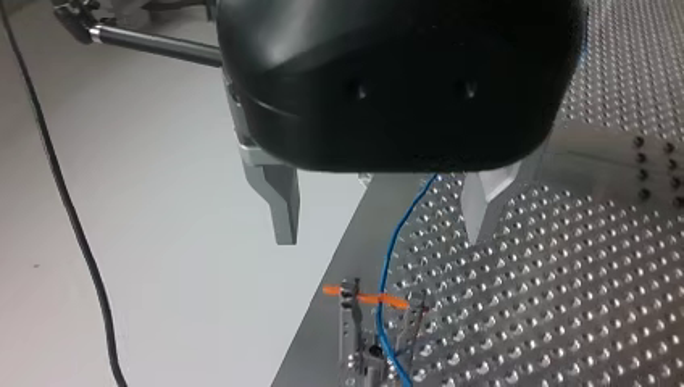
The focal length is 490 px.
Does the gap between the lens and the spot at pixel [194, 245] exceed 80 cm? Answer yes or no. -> yes
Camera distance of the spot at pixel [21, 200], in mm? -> 1405 mm
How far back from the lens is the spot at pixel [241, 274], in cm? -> 124.6 cm
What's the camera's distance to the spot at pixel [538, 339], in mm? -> 358 mm
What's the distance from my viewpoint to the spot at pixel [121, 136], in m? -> 1.649 m
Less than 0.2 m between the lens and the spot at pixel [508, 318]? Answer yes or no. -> no
